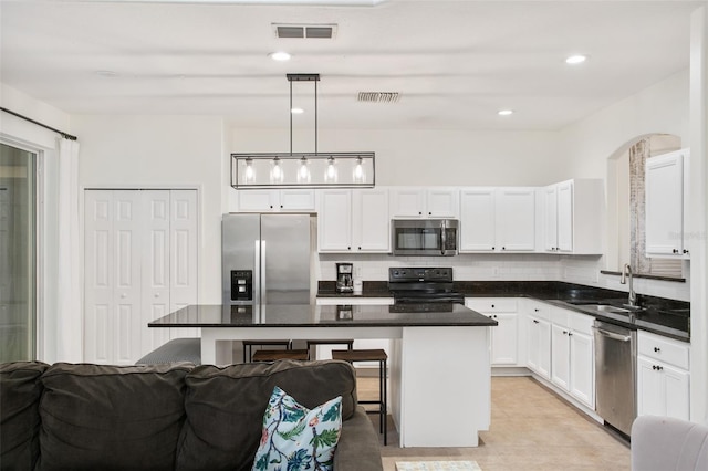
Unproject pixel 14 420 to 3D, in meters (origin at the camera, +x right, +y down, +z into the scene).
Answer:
(-1.41, 0.77, 2.16)

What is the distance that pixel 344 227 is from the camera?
575 cm

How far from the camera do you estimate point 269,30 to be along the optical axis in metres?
3.20

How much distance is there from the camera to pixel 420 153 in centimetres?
613

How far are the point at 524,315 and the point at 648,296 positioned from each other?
4.63 ft

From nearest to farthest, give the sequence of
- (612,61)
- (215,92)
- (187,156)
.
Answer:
(612,61)
(215,92)
(187,156)

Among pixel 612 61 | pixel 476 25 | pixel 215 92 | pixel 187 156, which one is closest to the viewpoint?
pixel 476 25

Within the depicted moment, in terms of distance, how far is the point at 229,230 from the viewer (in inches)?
215

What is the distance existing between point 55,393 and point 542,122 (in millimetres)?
5186

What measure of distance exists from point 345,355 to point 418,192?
2.52 m

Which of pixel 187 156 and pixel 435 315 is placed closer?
pixel 435 315

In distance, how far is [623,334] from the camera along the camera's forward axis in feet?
12.0

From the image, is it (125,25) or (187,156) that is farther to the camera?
(187,156)

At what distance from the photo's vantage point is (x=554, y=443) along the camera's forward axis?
373 cm

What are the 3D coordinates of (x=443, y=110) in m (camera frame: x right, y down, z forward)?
(0.88, -1.24, 5.12)

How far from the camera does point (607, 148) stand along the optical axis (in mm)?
4992

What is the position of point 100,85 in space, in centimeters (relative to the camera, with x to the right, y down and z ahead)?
(-212, -125, 434)

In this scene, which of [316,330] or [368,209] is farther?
[368,209]

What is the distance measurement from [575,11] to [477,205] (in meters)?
3.01

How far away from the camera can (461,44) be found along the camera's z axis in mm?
3408

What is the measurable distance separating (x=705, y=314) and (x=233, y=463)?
8.18 feet

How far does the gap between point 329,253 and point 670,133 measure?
3.56 metres

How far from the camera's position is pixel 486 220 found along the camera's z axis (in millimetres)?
5809
